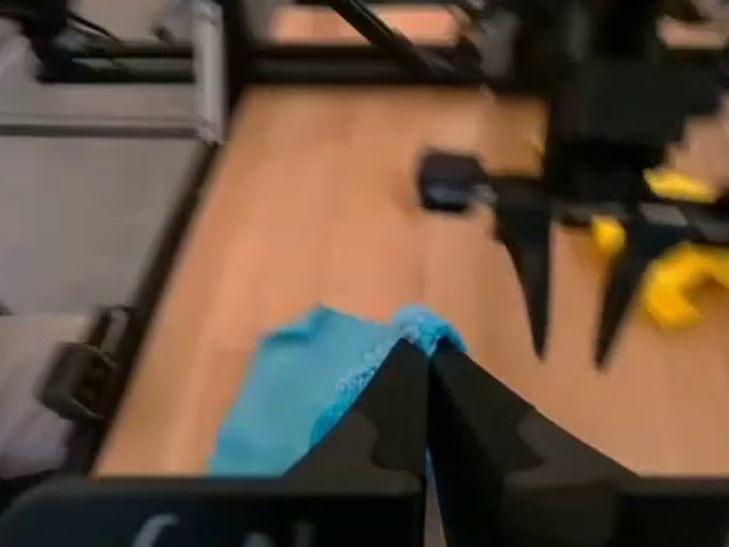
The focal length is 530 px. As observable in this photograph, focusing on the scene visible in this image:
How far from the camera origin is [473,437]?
6.7cm

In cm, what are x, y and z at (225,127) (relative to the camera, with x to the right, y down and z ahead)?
(-16.1, -16.9, 62.2)

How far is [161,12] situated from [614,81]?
2.62m

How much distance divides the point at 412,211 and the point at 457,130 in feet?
0.43

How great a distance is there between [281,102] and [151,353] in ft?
1.15

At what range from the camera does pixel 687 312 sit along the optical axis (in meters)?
0.42

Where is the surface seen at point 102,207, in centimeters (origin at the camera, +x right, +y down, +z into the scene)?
(-82.4, -20.7, 169.0)

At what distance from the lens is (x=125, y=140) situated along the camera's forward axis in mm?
1897

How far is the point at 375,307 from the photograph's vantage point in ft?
1.51

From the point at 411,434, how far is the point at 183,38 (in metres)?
0.76

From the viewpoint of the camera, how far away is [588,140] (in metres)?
0.24

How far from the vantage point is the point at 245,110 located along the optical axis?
647 millimetres

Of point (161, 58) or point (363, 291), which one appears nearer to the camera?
point (363, 291)

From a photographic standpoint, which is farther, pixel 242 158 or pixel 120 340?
pixel 242 158

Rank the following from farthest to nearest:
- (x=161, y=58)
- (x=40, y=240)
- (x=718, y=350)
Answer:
(x=40, y=240) → (x=161, y=58) → (x=718, y=350)

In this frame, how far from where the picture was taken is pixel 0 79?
86.90 inches

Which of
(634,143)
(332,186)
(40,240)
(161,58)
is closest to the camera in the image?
(634,143)

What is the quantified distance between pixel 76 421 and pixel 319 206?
28.5 centimetres

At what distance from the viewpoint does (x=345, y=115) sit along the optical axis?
2.050ft

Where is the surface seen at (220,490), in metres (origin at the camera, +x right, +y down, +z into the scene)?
(-0.010, 0.015, 0.036)

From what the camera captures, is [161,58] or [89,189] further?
[89,189]

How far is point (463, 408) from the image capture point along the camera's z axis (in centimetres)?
7.4

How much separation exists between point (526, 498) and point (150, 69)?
0.76 metres
